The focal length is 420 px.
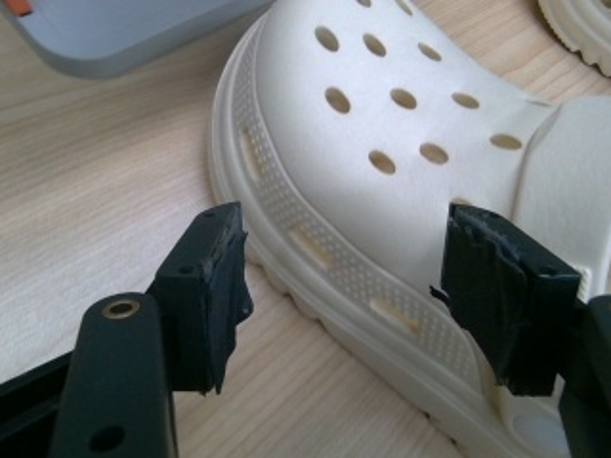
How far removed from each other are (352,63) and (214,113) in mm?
58

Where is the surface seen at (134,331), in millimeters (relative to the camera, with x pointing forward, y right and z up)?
(62, -26, -15)

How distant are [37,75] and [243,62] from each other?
92 mm

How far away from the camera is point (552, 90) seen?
264mm

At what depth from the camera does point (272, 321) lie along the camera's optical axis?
0.539ft

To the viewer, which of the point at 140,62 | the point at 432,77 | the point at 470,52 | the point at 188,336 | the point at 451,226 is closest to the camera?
the point at 188,336

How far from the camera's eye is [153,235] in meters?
0.16

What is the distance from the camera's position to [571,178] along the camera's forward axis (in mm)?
105

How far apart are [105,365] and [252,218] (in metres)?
0.10

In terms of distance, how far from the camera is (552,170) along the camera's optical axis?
0.11 metres

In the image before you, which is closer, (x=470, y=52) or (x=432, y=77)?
(x=432, y=77)

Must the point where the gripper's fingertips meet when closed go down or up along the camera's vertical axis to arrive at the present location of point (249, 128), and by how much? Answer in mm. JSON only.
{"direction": "up", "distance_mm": 36}

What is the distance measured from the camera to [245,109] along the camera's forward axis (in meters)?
0.14

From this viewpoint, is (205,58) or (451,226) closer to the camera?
(451,226)

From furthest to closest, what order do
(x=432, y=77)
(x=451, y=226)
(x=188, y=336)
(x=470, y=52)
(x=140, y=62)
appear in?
(x=470, y=52) → (x=140, y=62) → (x=432, y=77) → (x=451, y=226) → (x=188, y=336)

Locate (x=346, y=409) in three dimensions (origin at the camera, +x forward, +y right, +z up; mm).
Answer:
(162, 16, -71)

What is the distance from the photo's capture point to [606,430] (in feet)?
0.20

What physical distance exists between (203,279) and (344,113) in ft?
0.27

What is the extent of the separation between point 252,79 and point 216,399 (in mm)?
112

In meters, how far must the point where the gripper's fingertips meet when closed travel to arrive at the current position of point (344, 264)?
0.03

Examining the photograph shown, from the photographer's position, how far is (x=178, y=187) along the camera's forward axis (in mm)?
171

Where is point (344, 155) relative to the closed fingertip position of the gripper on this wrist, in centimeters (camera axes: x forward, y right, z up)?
(1.6, 0.3, 2.5)

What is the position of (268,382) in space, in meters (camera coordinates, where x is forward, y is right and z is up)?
(0.157, -0.014, -0.058)

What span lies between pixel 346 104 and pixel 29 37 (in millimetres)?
132

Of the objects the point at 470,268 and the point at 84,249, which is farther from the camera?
the point at 84,249

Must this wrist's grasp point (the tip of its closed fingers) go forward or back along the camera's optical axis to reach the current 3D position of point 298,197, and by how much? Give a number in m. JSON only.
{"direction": "forward", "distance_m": 0.022}

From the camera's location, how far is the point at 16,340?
0.14 meters
